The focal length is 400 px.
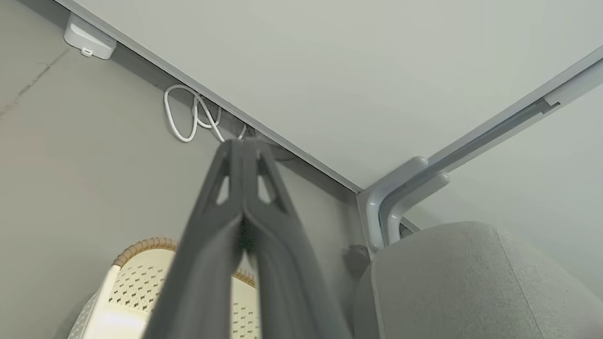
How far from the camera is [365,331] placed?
72.2 centimetres

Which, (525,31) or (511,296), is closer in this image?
(511,296)

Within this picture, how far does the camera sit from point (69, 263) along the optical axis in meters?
0.509

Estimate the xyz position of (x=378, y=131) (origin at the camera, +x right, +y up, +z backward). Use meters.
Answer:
(0.165, 0.083, -0.875)

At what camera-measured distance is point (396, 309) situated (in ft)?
2.255

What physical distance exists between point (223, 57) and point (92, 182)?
327 mm

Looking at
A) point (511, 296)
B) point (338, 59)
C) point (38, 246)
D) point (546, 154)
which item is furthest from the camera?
point (546, 154)

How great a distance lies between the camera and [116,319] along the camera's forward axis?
1.650 ft

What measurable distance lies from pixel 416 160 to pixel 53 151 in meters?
0.731

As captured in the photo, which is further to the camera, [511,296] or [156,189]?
[156,189]

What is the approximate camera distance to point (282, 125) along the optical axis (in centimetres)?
86.3

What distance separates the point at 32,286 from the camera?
46.5cm

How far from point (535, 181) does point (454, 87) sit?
352 millimetres

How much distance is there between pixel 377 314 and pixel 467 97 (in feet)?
1.456

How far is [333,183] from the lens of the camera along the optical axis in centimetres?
109.8

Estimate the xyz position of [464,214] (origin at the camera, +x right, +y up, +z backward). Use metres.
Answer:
(0.408, -0.108, -1.075)

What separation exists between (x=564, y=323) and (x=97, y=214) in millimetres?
650

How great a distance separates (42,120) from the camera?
0.578m

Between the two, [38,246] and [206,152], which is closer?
[38,246]

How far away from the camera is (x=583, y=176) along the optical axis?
958 mm

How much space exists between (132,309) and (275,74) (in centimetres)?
47.7

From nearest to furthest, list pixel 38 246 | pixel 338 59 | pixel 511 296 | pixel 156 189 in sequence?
1. pixel 38 246
2. pixel 511 296
3. pixel 156 189
4. pixel 338 59

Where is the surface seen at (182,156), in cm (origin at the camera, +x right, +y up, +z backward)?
(-22.6, 2.4, -75.1)
